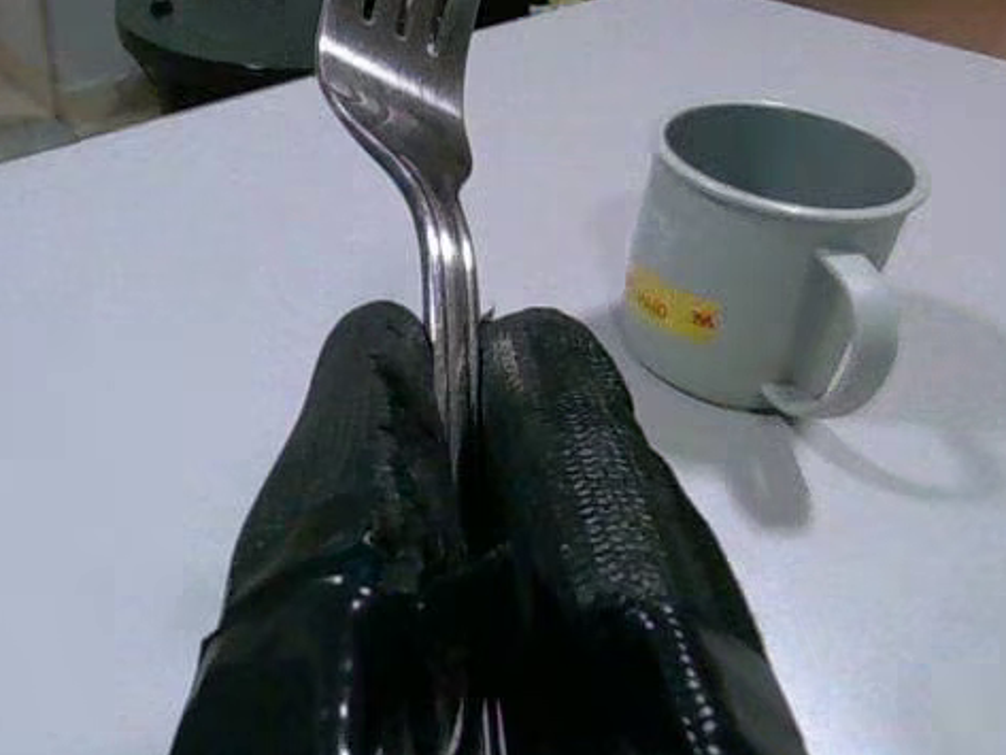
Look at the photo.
Operator: Subtracting the camera distance of the silver fork at (426,54) from that of the mug at (760,258), is the result positive or negative?
Robot: positive
Operator: First claim: the mug at (760,258) is closer to the camera than the silver fork at (426,54). Second claim: the silver fork at (426,54) is closer to the camera than the mug at (760,258). Which should be accepted, the second claim or the first claim?
Robot: the second claim
